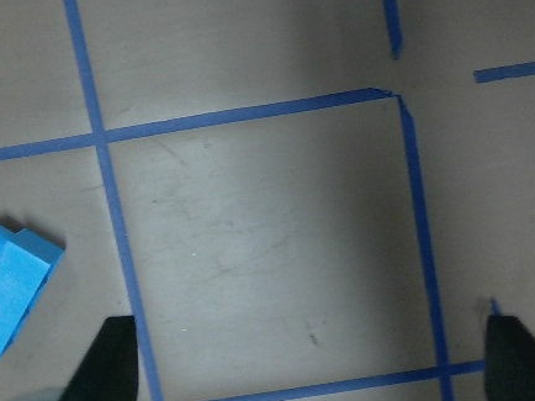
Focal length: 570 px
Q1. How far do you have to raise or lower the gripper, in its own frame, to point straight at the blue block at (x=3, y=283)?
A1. For the arm to point straight at the blue block at (x=3, y=283), its up/down shift in gripper coordinates is 9.7 cm down.

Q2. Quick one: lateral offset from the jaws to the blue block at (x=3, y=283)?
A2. The left-right offset of the blue block at (x=3, y=283) with respect to the end effector is 21.7 cm left.

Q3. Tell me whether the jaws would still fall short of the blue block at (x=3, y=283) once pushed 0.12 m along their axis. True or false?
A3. true

